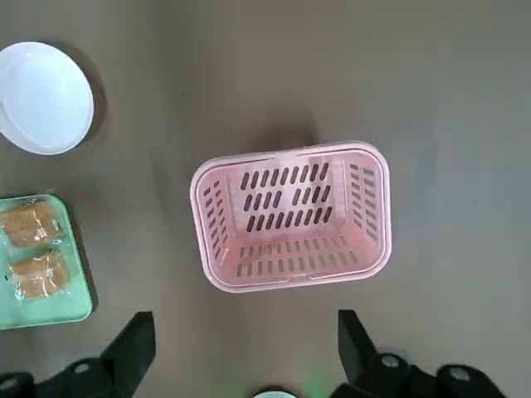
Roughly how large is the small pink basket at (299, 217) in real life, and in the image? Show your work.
True size ≈ 27.6 cm
Edge pixels: (197, 229), (389, 206)
Size in the image = √((389 - 197)² + (229 - 206)²) = 193 px
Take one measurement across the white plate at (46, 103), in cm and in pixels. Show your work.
True size ≈ 18.4 cm
Edge pixels: (46, 45), (46, 154)
Size in the image = 154 - 45 = 109 px
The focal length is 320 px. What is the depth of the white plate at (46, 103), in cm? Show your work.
Distance = focal length × true size / size in the image = 320 × 18.4 / 109 = 54.0 cm
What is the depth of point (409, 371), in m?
0.092
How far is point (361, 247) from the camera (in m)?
0.522
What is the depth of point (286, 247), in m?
0.579
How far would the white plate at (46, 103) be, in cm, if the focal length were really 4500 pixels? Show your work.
Distance = focal length × true size / size in the image = 4500 × 18.4 / 109 = 759.6 cm
